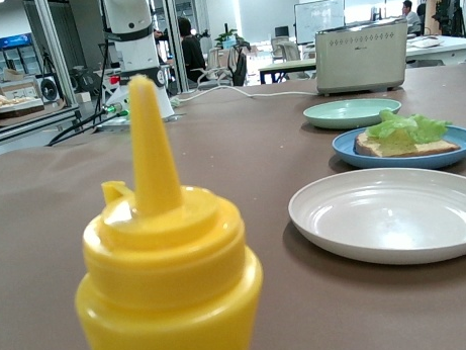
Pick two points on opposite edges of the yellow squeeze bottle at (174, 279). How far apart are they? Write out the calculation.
True size ≈ 3.9 cm
Opposite edges: (85, 264), (258, 295)
Size in pixels = √((258 - 85)² + (295 - 264)²) = 176 px
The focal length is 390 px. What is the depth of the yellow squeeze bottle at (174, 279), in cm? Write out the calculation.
Distance = focal length × true size / size in pixels = 390 × 3.9 / 176 = 8.6 cm
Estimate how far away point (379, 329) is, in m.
0.264
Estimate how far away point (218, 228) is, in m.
0.086
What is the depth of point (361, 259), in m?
0.325
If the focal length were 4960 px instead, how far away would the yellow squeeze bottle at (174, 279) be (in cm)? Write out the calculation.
Distance = focal length × true size / size in pixels = 4960 × 3.9 / 176 = 109.9 cm
